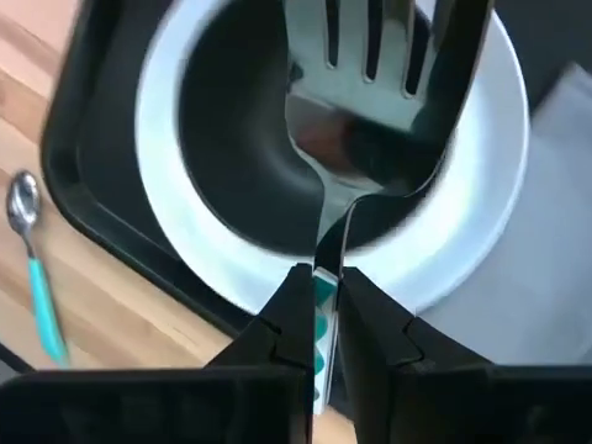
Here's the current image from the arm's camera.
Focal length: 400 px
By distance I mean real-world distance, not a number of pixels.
How far is it from the point at (x=502, y=232) over to the point at (x=286, y=247)? Answer in a sentence.
In the real scene, the point at (x=502, y=232) and the point at (x=286, y=247) are separated by 144 mm, point to point.
Find the tray. Give the pixel, then the depth in millimetres.
(x=77, y=162), 352 mm
Please verify whether the lens is less than 50 mm from the fork seen at (x=365, y=91).
no
At which pixel can you see the plate, and how far away, in millimetres?
(x=464, y=185), 263 mm
